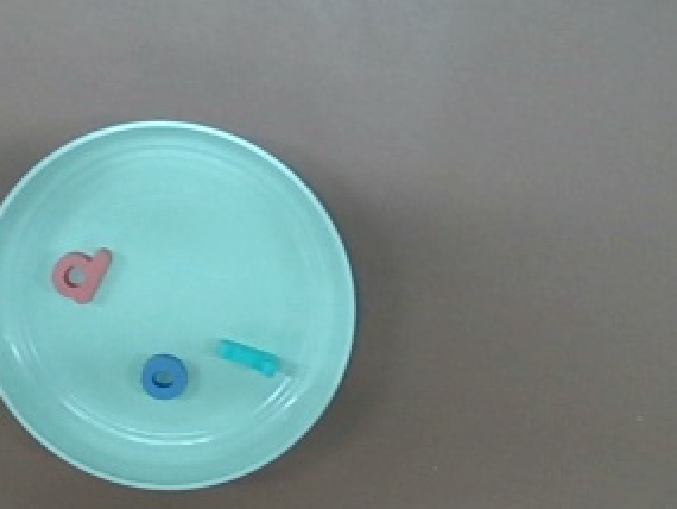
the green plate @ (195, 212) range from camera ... 18.8 in
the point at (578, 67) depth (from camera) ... 19.2 in
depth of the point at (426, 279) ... 19.8 in
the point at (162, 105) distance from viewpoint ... 18.5 in
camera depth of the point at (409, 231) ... 19.5 in
